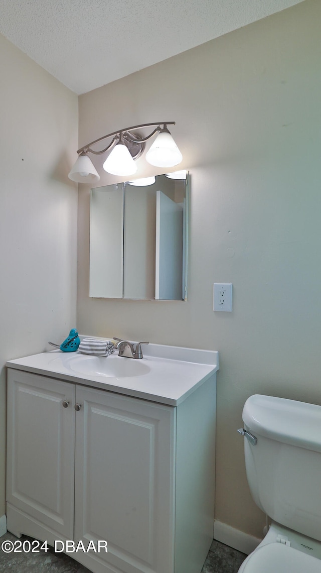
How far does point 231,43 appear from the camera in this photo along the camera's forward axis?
1282 mm

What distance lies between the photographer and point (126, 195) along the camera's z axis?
5.12 feet

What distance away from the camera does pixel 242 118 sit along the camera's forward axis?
1260 mm

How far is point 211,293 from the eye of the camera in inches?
51.9

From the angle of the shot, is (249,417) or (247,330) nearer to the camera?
(249,417)

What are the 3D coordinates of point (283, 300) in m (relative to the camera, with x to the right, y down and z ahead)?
(0.50, 0.06, 1.16)

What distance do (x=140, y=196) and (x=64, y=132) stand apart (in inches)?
25.3

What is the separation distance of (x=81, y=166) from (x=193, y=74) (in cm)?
71

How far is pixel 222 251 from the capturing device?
4.25 ft

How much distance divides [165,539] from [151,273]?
1.04m

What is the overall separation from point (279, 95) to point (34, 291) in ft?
4.76

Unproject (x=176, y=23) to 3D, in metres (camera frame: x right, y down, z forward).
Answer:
(0.07, -1.15, 1.25)

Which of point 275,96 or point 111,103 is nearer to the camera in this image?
point 275,96

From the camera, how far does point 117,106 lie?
160 centimetres

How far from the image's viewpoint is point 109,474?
1.04m

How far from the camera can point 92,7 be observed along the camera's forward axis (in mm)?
1195

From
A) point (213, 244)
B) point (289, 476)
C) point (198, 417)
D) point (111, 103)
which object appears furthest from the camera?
point (111, 103)

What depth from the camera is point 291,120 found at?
3.80 feet

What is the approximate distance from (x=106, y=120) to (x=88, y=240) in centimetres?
70

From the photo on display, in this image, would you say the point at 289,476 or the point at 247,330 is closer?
the point at 289,476

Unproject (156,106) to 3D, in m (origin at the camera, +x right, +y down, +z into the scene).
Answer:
(-0.02, -0.94, 1.48)

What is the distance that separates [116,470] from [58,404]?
35cm

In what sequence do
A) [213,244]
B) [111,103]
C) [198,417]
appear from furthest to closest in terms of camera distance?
[111,103], [213,244], [198,417]
